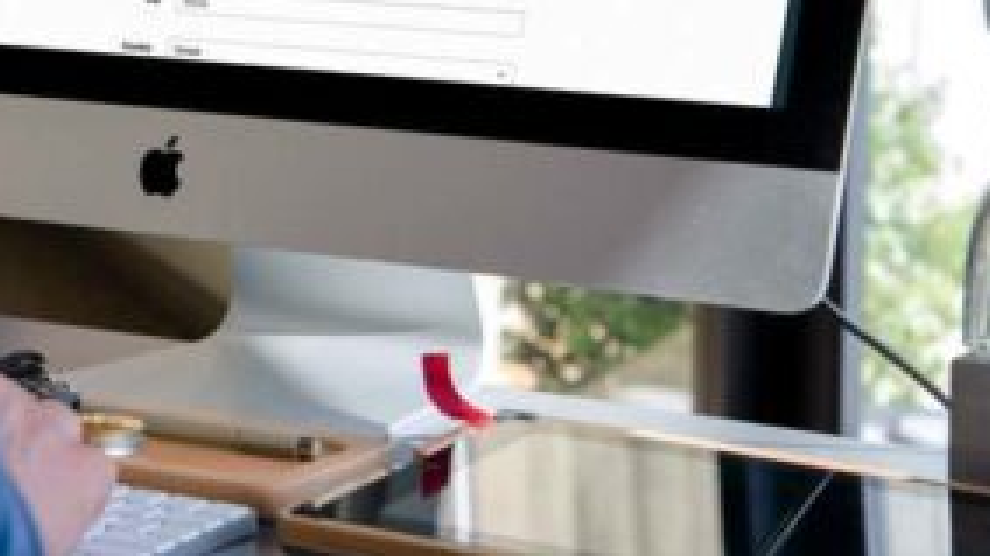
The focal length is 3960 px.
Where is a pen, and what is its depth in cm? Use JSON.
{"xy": [232, 435], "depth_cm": 192.6}
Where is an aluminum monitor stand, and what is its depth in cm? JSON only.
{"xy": [313, 351], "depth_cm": 204.5}
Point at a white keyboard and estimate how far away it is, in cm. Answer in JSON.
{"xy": [152, 536], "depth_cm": 173.6}
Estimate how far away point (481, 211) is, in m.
1.859
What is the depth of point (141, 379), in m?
2.024
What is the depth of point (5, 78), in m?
2.011
